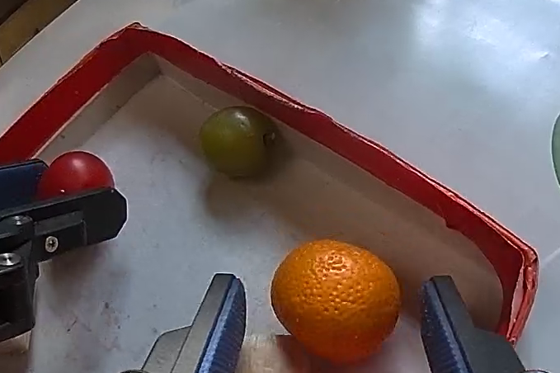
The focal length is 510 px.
Question: If the left and right halves of the photo were swapped, would the tomato seen at x=75, y=172 end up in the right half?
Answer: yes

Question: Considering only the tomato seen at x=75, y=172 and the orange seen at x=336, y=298, is the tomato seen at x=75, y=172 in the foreground or the background?
Answer: the background

Question: Would a student be correct in claiming the camera is closer to the orange seen at x=336, y=298 than to the tomato seen at x=75, y=172?
Answer: yes

Question: In 'from the camera, the orange seen at x=336, y=298 is on the ___ of the tomato seen at x=75, y=172', which option is incorrect, right or left?
Answer: left

